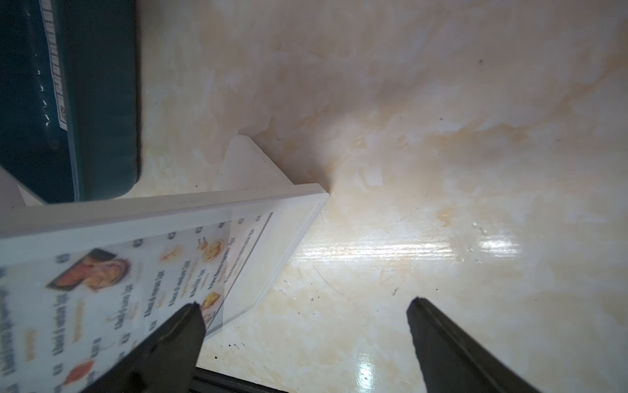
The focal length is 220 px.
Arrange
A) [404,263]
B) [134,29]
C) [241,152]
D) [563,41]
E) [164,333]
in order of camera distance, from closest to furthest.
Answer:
[164,333] < [563,41] < [404,263] < [241,152] < [134,29]

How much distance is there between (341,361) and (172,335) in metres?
0.21

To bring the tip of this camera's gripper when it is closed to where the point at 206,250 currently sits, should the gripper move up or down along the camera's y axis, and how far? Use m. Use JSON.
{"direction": "up", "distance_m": 0.021}

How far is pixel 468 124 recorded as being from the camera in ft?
0.47

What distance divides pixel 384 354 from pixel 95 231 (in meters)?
0.24

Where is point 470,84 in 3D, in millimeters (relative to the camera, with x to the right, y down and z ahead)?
(104, -62, 139)

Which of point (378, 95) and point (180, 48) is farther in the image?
point (180, 48)

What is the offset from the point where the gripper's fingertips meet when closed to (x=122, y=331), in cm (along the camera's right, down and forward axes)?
(-9.1, 1.5, 1.3)

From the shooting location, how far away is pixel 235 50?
20.1 cm

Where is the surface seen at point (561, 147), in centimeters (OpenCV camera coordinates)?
(15.0, -2.2, 12.8)

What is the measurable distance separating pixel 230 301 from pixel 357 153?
155mm

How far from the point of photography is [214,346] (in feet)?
1.04

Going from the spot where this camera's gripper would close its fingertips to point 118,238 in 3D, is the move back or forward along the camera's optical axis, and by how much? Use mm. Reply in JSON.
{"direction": "back", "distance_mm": 18}

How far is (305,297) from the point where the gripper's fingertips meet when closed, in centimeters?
14.6

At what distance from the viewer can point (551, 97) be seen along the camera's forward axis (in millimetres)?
126

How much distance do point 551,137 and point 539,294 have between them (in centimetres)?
9.7

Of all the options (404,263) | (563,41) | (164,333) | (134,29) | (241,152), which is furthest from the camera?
(134,29)

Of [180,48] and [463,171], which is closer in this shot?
[463,171]

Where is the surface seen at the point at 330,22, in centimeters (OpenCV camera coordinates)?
(1.8, -11.6, 16.4)

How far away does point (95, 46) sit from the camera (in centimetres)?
20.6

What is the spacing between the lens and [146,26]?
9.34 inches

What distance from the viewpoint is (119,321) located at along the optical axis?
10.2cm

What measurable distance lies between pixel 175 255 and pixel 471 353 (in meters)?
0.12

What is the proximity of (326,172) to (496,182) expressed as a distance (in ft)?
0.39

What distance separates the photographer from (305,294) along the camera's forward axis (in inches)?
9.04

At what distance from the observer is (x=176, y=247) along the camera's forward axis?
9.8cm

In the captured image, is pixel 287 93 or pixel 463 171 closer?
pixel 463 171
